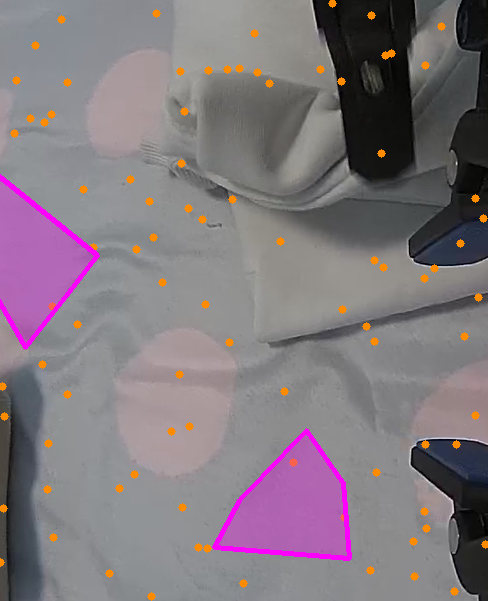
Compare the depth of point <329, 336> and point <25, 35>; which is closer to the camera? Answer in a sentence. Point <329, 336> is in front.
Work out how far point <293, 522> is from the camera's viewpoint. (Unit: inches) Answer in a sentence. Point <293, 522> sits about 10.1 inches away.
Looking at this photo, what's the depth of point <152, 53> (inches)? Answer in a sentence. Point <152, 53> sits about 14.5 inches away.
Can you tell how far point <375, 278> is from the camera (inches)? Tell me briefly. Looks like 10.2 inches.
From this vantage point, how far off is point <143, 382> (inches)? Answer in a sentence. I'd estimate 12.3 inches.
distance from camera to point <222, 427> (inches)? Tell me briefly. Somewhere near 11.1 inches.
